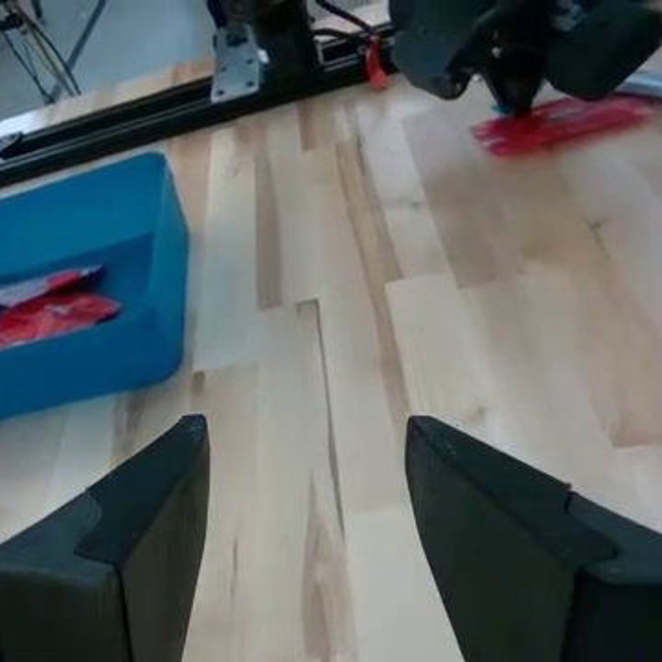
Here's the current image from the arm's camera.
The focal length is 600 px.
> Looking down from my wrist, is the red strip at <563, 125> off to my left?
no
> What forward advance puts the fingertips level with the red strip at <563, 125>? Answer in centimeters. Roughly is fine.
Something like 36 cm.
